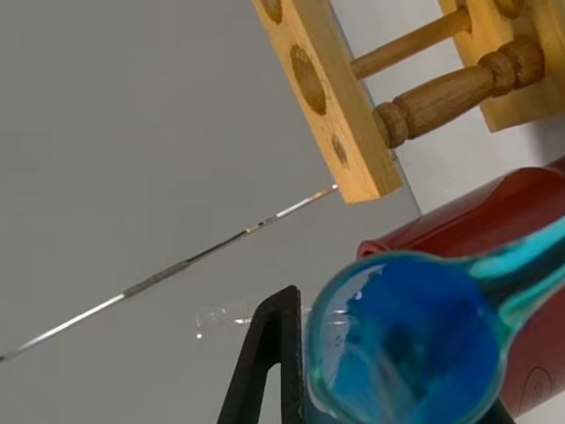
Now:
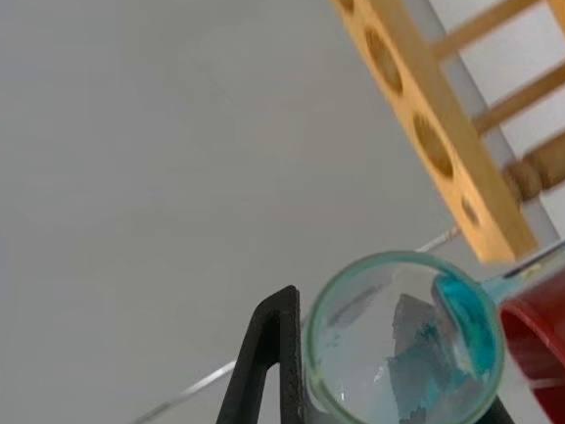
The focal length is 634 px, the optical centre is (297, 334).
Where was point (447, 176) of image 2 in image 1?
[319, 113]
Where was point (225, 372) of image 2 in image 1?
[80, 320]
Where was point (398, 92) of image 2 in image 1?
[276, 21]
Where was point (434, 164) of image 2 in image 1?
[307, 100]
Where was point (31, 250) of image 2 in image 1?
out of view
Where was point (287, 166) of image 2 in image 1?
[158, 109]
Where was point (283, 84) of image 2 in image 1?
[158, 22]
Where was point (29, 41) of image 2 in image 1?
out of view
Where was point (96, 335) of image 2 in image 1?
out of view
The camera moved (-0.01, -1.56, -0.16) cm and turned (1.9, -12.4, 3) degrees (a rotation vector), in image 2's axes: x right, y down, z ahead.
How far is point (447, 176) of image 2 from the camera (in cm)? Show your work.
In image 1: (319, 113)
Lens distortion: small
With the camera's turn undone = (319, 113) rotated by (-1.9, 12.4, -3) degrees = (447, 126)
Disparity in y = 126 - 176 = -50 px
Pixels from centre = 126 - 334 = -208 px
Depth = (focal length · move down - pixels from centre · move ahead) / disparity = (634 · (-1.56) - (-208) · (-0.16)) / (-50) = (-989.04 - 33.28) / (-50) = -1022.32 / (-50) = 20.4 cm
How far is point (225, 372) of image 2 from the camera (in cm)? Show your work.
In image 1: (80, 320)
Lens distortion: small
With the camera's turn undone = (80, 320) rotated by (-1.9, 12.4, -3) degrees = (225, 349)
Disparity in y = 349 - 372 = -23 px
Pixels from centre = 349 - 334 = 15 px
Depth = (focal length · move down - pixels from centre · move ahead) / disparity = (634 · (-1.56) - 15 · (-0.16)) / (-23) = (-989.04 - (-2.4)) / (-23) = -986.64 / (-23) = 42.9 cm
